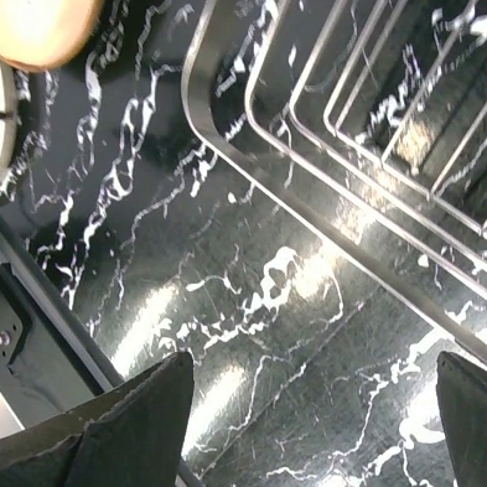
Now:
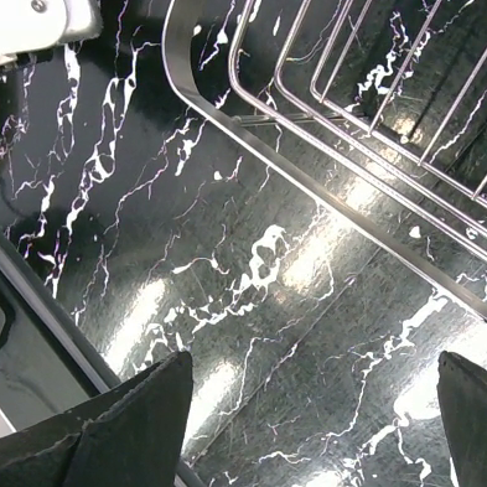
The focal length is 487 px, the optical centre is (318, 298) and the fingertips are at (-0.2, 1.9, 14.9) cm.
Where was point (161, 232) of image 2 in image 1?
[176, 250]
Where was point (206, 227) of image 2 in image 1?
[219, 247]
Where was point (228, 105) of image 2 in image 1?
[243, 134]
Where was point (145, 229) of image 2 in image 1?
[160, 247]
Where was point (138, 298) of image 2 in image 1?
[152, 312]
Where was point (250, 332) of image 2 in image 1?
[260, 351]
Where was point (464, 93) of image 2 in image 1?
[474, 128]
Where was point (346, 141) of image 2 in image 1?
[354, 174]
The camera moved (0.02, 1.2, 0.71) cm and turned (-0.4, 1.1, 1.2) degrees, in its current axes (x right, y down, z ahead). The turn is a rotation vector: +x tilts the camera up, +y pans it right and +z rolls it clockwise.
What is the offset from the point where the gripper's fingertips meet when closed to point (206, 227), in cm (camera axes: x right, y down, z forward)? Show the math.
In image 1: (219, 247)
Lens distortion: small
Without the rotation = (219, 247) rotated by (0.4, -1.1, -1.2) degrees = (208, 246)
Shift in y = 246 − 227 = 19 px
Pixels from centre = 246 − 298 = -52 px
Depth = (focal length × move down − pixels from centre × move ahead) ÷ shift = (487 × 1.2 − (-52) × 0.71) ÷ 19 = (584.4 − (-36.92)) ÷ 19 = 621.32 ÷ 19 = 32.7 cm
Right of the camera = (x − centre x) × depth ÷ focal length = (206 − 318) × 32.7 ÷ 487 = -7.5 cm
Down from the camera = (y − centre y) × depth ÷ focal length = (227 − 298) × 32.7 ÷ 487 = -4.8 cm
Offset = (right, down, depth) − fingertips = (-7.5, -4.8, 32.7) − (-0.2, 1.9, 14.9) = (-7.3, -6.7, 17.8) cm
Between the fingers? no
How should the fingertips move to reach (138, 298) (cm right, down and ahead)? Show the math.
In image 1: (152, 312)
Lens distortion: small, but the shift is too small to rely on once the turn is undone
Depth by eye ≈ 37.2 cm
Right of the camera = (x − centre x) × depth ÷ focal length = (138 − 318) × 37.2 ÷ 487 = -13.7 cm
Down from the camera = (y − centre y) × depth ÷ focal length = (298 − 298) × 37.2 ÷ 487 = 0.0 cm
Offset = (right, down, depth) − fingertips = (-13.7, 0.0, 37.2) − (-0.2, 1.9, 14.9) = (-13.5, -1.9, 22.3) cm
Between the fingers? no
